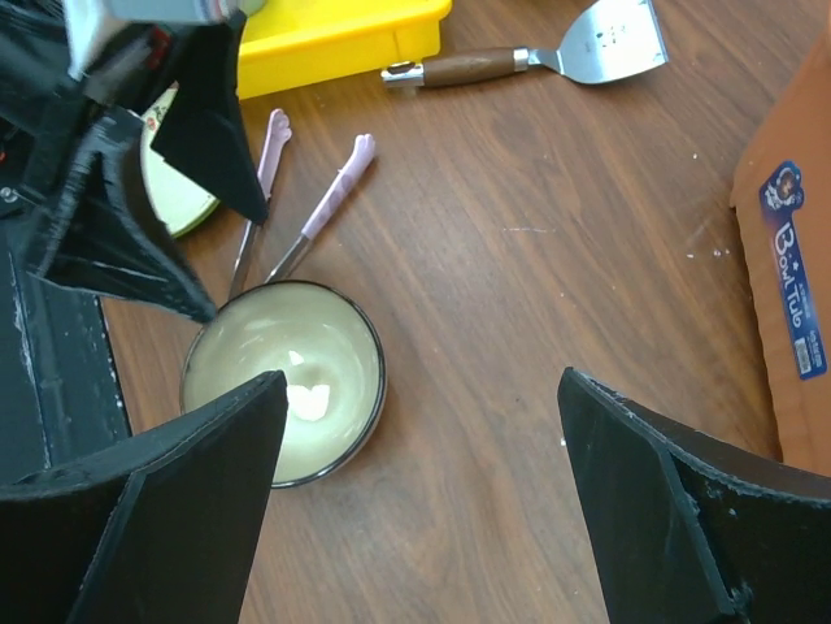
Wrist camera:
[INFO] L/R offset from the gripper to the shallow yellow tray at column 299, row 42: left 3.9 inches
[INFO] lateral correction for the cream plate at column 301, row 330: left 3.4 inches
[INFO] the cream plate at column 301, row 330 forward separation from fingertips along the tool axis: 5.6 inches
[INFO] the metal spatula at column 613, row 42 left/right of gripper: right
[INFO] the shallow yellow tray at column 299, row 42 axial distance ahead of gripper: 13.4 inches
